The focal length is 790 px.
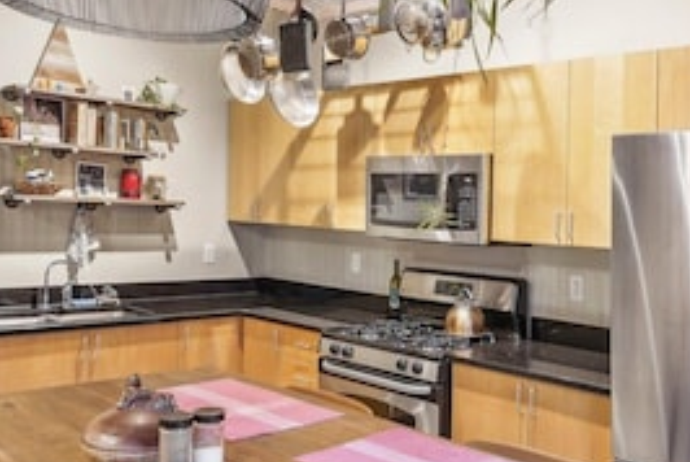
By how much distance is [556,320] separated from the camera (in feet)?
11.2

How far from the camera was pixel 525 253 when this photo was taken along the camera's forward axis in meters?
3.57

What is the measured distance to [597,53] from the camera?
10.6 feet

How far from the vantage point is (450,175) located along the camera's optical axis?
137 inches

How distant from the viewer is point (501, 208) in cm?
328

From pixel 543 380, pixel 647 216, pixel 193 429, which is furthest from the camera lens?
pixel 543 380

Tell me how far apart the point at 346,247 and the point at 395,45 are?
1.20 m

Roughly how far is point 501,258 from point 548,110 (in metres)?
0.85

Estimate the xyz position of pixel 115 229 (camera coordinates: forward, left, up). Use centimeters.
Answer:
(458, 124, 1)

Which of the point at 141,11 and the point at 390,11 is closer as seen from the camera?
the point at 141,11

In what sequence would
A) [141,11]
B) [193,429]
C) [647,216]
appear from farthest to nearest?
1. [647,216]
2. [141,11]
3. [193,429]

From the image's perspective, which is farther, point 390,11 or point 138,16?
point 390,11

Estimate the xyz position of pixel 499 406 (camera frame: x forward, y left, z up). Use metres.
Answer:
(2.97, -0.60, -0.67)

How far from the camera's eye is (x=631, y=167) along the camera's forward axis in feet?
7.93

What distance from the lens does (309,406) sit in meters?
2.21

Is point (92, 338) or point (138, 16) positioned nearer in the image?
point (138, 16)

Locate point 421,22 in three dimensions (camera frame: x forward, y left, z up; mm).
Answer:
(2597, -265, 697)

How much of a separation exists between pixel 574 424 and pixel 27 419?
1.74 m

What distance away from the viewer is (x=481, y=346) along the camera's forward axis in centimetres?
331

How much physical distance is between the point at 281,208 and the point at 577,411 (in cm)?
226

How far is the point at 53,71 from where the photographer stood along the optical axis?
418 cm

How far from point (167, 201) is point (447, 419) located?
217 centimetres

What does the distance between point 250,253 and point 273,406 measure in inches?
118
